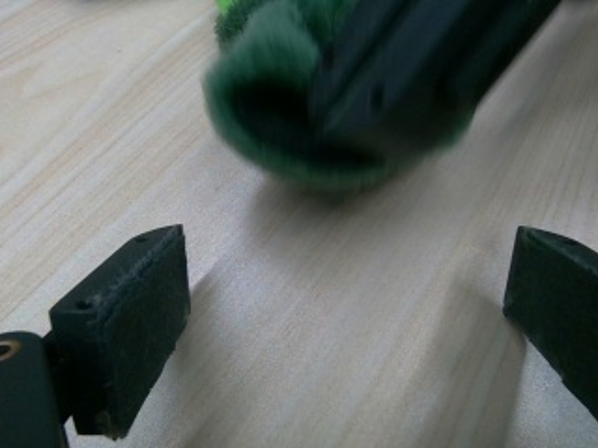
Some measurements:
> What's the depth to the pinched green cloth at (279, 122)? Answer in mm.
86 millimetres
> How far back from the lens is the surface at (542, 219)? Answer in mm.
114 millimetres
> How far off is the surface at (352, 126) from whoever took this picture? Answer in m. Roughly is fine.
0.07 metres
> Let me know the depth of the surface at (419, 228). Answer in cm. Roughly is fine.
11 centimetres
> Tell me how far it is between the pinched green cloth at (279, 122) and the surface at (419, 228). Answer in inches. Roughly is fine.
2 inches
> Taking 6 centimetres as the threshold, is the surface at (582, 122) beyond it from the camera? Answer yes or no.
yes
